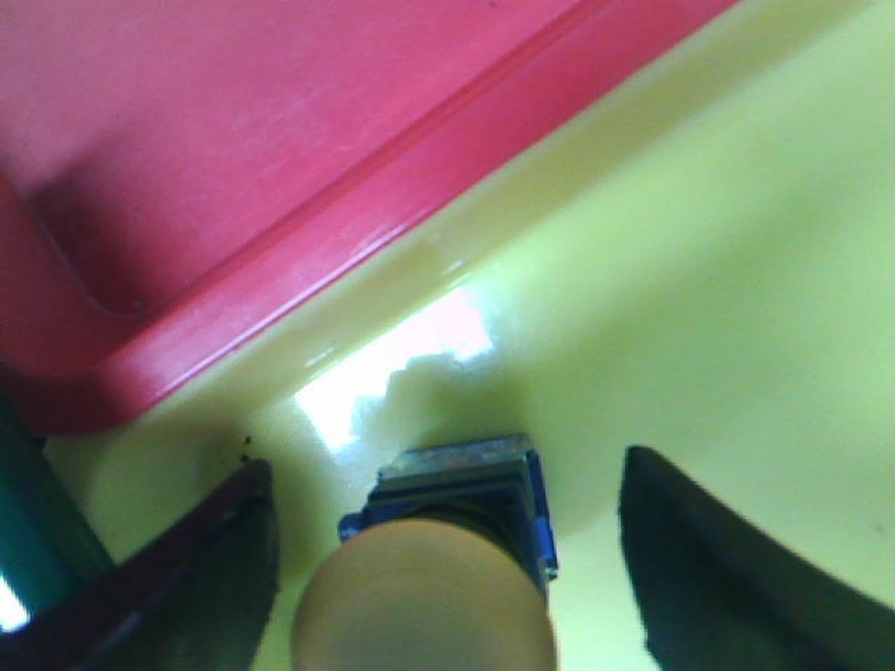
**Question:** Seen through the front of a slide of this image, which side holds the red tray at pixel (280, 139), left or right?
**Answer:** Left.

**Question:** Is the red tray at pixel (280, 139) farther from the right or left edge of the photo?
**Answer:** Right.

